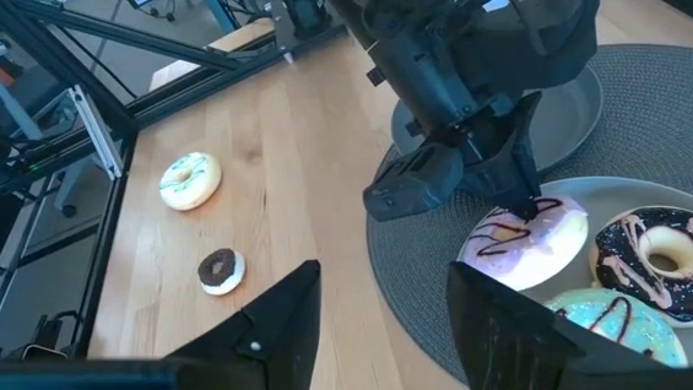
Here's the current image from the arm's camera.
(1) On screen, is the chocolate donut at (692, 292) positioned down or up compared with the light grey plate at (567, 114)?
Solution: down
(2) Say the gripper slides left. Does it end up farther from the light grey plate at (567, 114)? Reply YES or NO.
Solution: YES
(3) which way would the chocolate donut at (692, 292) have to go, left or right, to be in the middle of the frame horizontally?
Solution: left
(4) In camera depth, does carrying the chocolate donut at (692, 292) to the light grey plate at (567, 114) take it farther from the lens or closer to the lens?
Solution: farther
